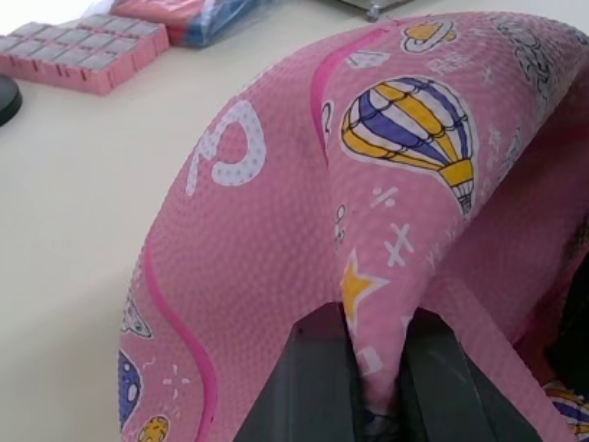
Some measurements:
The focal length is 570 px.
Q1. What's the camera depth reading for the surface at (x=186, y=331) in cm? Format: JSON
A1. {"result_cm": 12.8}

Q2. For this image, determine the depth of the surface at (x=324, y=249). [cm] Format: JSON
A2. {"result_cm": 10.1}

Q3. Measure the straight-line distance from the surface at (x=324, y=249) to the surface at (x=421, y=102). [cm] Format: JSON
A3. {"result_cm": 3.0}

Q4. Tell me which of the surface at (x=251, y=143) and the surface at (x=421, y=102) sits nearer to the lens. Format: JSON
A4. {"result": "surface at (x=421, y=102)"}

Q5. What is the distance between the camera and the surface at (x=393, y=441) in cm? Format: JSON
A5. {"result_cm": 6.9}

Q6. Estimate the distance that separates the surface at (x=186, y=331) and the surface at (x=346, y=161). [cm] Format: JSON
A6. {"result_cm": 6.1}

